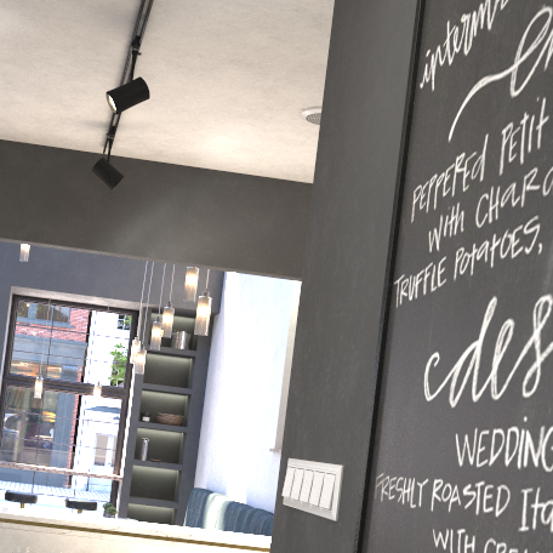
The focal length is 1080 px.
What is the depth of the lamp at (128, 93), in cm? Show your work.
Edge pixels: (109, 105), (147, 85)
Actual span ≈ 15.4 cm
Span in pixels = √((147 - 109)² + (105 - 85)²) = 43 px
Depth = focal length × actual span / span in pixels = 1080 × 15.4 / 43 = 386.8 cm
